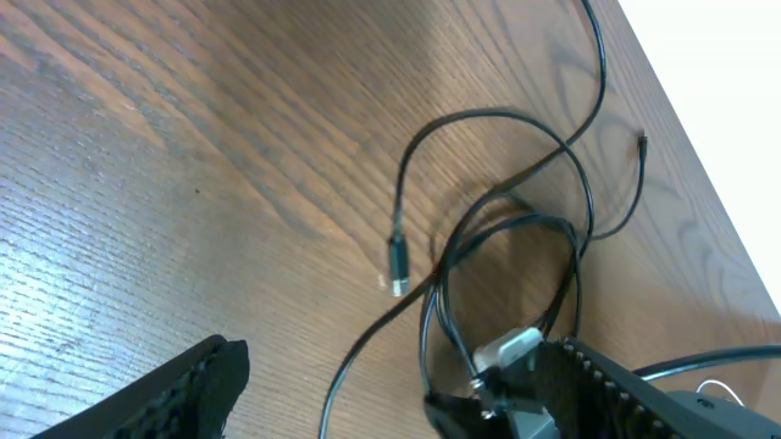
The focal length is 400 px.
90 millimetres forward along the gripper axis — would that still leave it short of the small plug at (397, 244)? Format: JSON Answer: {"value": true}
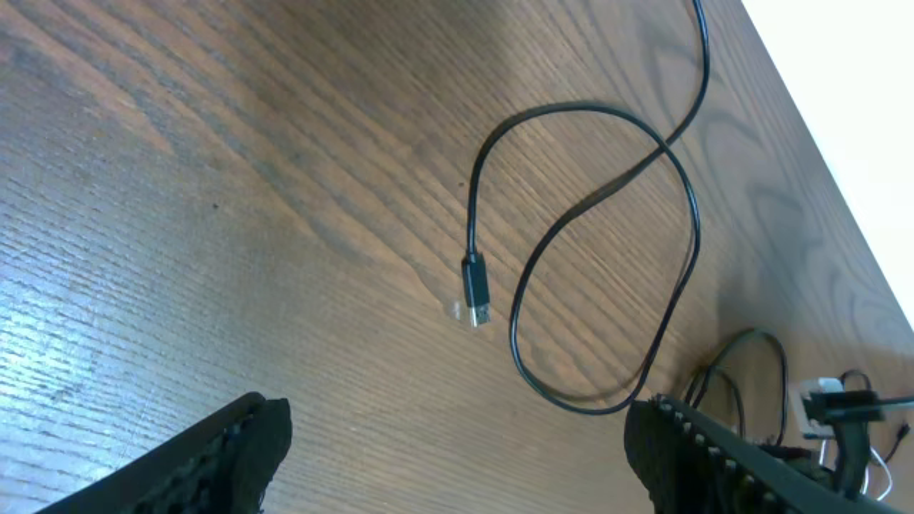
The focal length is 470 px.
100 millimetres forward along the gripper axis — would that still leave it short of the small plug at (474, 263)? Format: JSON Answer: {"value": true}
